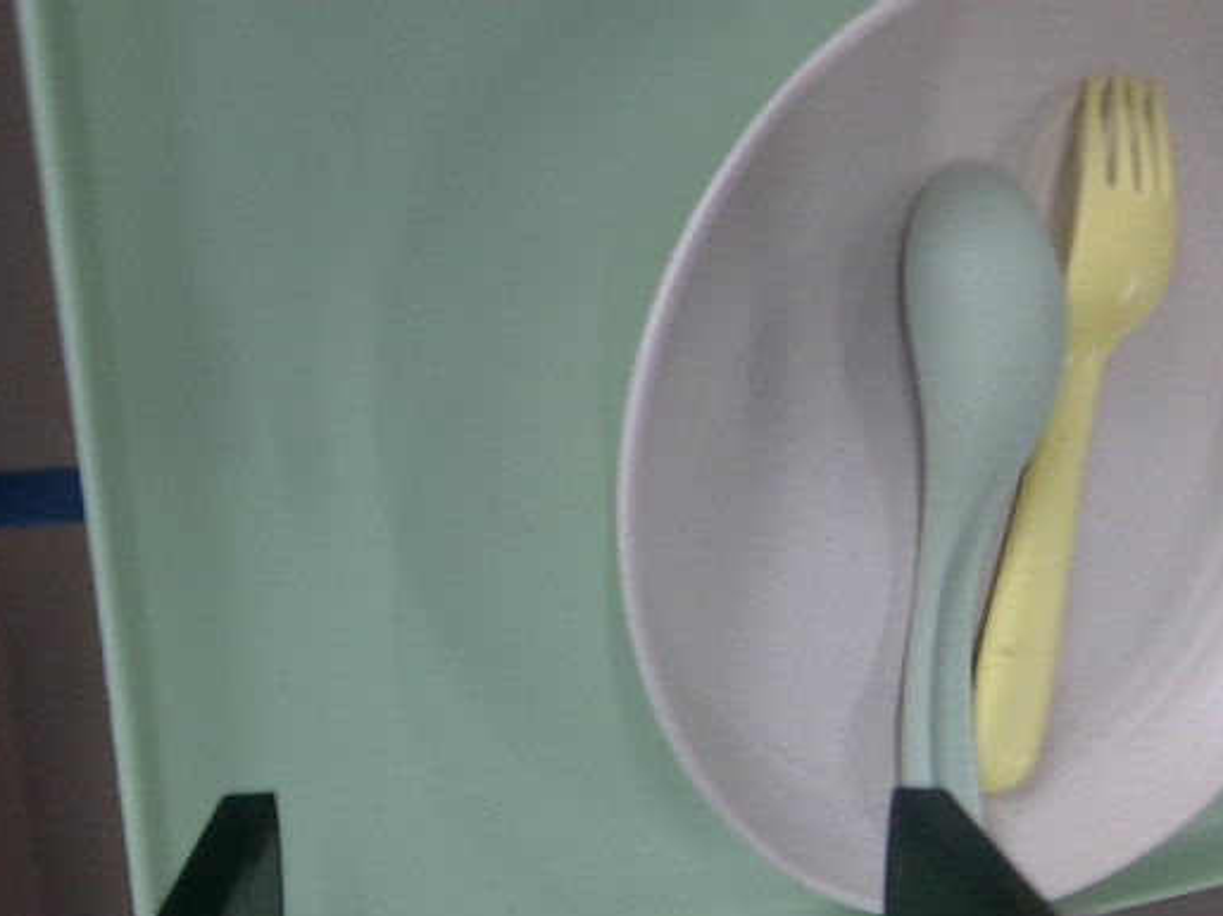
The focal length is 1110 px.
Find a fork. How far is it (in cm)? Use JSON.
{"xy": [1126, 177], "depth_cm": 23.3}
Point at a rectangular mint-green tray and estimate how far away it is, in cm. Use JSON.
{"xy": [365, 236], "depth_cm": 20.3}
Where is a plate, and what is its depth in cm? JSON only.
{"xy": [772, 450], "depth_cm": 23.4}
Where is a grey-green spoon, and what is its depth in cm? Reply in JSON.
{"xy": [983, 284], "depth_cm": 22.5}
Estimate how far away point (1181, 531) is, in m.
0.280
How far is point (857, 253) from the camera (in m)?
0.228
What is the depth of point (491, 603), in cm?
22.9
